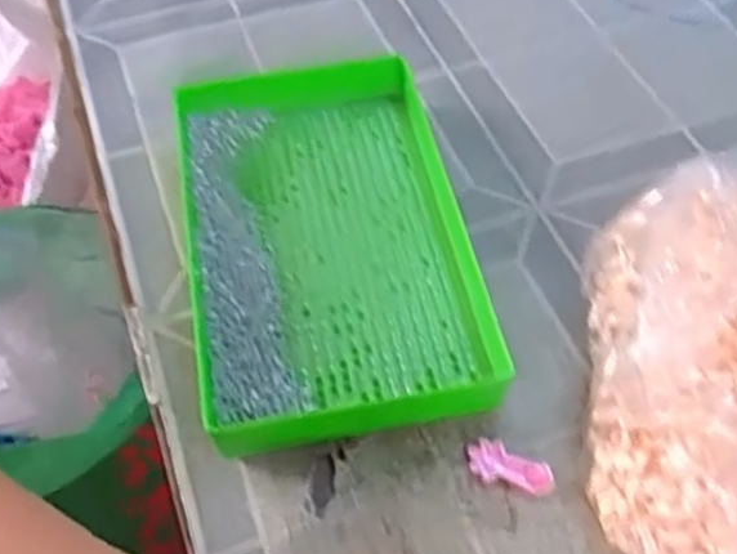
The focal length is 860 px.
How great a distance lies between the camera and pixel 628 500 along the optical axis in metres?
0.385

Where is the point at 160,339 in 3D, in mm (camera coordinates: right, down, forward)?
(-113, 34, 469)

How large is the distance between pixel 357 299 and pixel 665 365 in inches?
6.32

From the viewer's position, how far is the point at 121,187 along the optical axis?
54.8 cm

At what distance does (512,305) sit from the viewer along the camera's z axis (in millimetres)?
487

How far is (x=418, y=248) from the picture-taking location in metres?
0.490

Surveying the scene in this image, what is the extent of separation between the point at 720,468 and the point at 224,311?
0.824 ft

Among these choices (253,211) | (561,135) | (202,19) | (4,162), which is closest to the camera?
(253,211)

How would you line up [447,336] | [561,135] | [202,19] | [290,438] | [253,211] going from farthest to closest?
[202,19] → [561,135] → [253,211] → [447,336] → [290,438]

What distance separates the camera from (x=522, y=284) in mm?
491

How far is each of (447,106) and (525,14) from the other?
0.102 meters

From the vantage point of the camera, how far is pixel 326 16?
0.650 m

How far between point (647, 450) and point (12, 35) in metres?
0.937

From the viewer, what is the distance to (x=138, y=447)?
0.742m

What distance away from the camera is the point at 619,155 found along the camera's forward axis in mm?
542

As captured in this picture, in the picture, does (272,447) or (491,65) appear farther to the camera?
(491,65)

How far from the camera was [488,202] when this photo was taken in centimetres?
52.1

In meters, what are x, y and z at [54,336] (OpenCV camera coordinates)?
(-0.320, 0.061, 0.884)

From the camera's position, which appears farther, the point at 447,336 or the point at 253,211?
the point at 253,211

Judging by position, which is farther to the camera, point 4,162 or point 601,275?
point 4,162

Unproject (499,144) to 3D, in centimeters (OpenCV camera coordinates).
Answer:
(8.4, -8.5, 55.7)

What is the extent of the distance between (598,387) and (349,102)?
24.9cm

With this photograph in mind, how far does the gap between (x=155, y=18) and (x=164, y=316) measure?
0.893 feet
